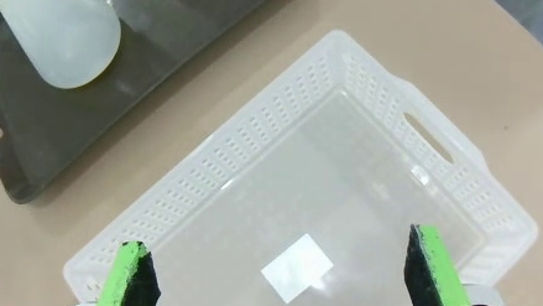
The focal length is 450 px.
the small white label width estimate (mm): 50
